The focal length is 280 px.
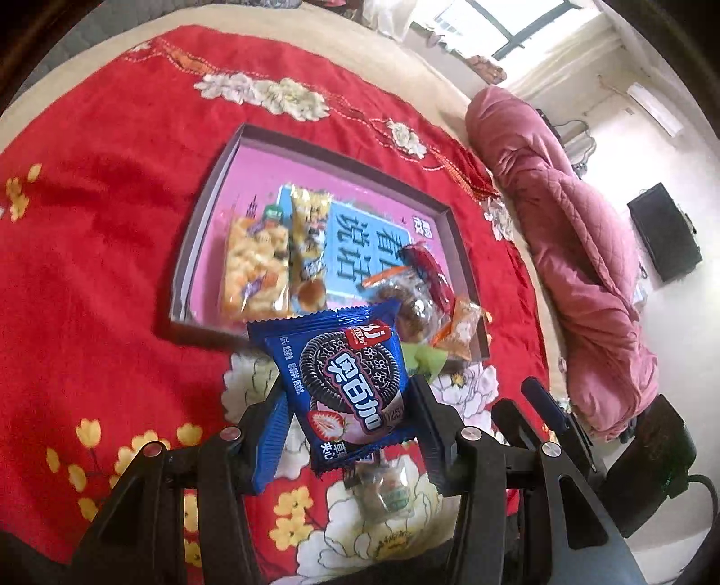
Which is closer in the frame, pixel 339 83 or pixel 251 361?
pixel 251 361

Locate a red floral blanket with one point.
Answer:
(103, 252)

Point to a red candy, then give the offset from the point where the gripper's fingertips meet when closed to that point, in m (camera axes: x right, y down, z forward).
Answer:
[425, 270], offset (0.078, -0.077, 0.167)

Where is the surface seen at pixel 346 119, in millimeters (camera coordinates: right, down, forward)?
(-12, -296, 361)

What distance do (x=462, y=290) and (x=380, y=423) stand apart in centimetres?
26.3

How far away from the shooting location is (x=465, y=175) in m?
0.50

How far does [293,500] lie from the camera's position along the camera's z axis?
0.15 m

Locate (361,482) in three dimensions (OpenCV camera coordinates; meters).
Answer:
(0.006, 0.135, 0.187)

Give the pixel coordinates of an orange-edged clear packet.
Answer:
(463,329)

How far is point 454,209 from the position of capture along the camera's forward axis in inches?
16.73

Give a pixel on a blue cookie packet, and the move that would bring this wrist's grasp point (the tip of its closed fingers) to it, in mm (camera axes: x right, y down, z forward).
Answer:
[332,383], offset (-8, -6, -25)

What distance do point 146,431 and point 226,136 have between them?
289 mm

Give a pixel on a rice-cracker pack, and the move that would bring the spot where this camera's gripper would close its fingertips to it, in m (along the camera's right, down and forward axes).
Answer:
(254, 266), offset (-0.068, -0.064, 0.048)

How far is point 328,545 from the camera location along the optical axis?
0.478 ft

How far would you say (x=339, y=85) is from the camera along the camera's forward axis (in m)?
0.40

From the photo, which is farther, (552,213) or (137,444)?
(552,213)

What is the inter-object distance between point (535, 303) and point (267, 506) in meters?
0.55

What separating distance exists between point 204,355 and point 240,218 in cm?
10.2

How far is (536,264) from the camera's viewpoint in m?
0.61

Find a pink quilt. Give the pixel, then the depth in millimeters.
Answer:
[562, 234], 581 millimeters

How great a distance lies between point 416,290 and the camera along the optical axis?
258 millimetres

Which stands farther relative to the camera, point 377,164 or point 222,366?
point 377,164

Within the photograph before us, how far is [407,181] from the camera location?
38.1cm
